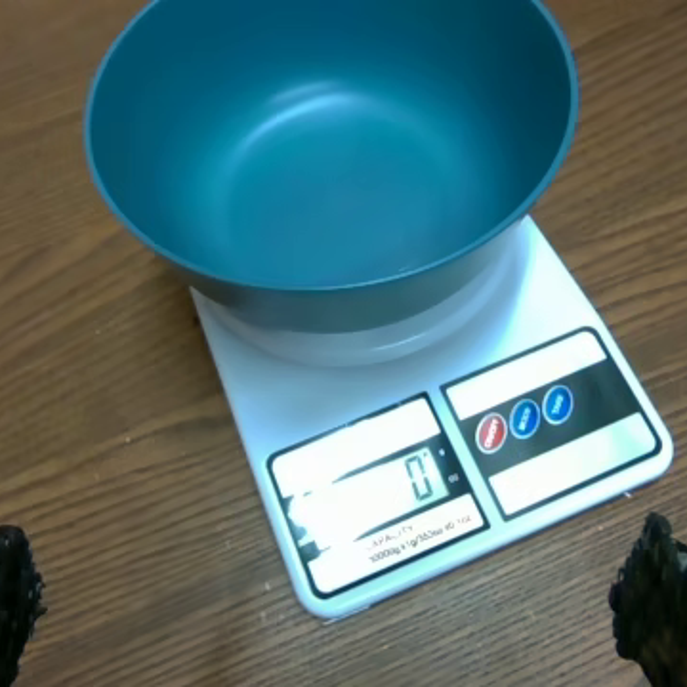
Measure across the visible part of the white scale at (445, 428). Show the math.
True size ≈ 15.0 cm
Opposite edges: (251, 461), (608, 330)
Size in the image = √((608 − 251)² + (461 − 330)²) = 380 px
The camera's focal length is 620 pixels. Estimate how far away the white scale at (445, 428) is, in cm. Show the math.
Distance = focal length × true size ÷ size in the image = 620 × 15.0 ÷ 380 = 24.5 cm
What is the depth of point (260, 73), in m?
0.28
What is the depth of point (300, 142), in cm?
28.5
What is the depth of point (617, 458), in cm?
23.0
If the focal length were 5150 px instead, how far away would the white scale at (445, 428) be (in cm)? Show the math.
Distance = focal length × true size ÷ size in the image = 5150 × 15.0 ÷ 380 = 203.3 cm
